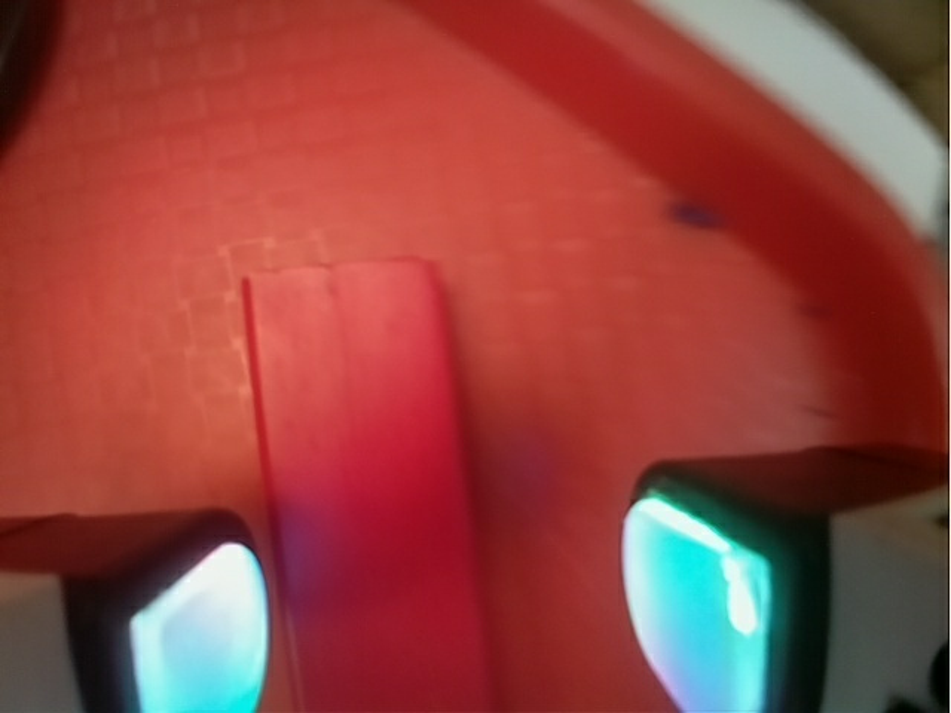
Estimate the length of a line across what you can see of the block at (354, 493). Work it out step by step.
Actual size ~ 3.1 cm
Edges: (270, 503), (466, 480)
Size in the image = sqrt((466 - 270)**2 + (503 - 480)**2) = 197 px
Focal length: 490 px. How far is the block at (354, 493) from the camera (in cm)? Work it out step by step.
Depth = focal length * actual size / size in the image = 490 * 3.1 / 197 = 7.7 cm
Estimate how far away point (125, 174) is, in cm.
8.8
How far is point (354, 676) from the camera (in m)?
0.074
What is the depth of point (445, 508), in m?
0.077
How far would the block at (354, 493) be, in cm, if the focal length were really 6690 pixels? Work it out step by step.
Depth = focal length * actual size / size in the image = 6690 * 3.1 / 197 = 105.3 cm
